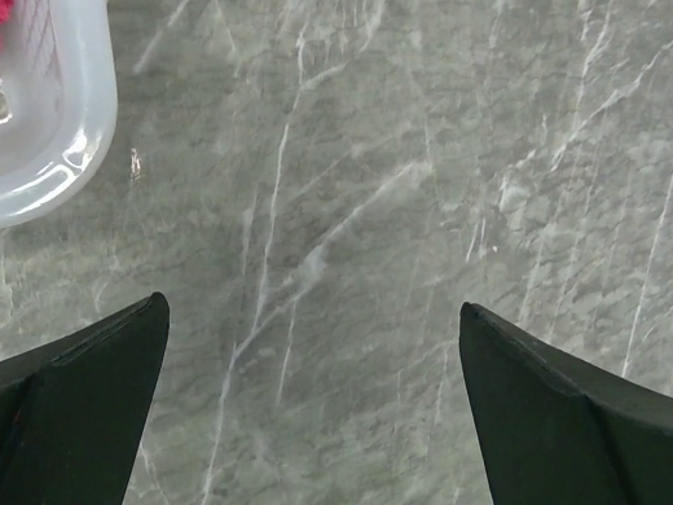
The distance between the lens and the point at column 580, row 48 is 336 millimetres.
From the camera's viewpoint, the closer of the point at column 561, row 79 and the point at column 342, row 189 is the point at column 342, row 189.
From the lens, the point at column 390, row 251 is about 297 millimetres away.
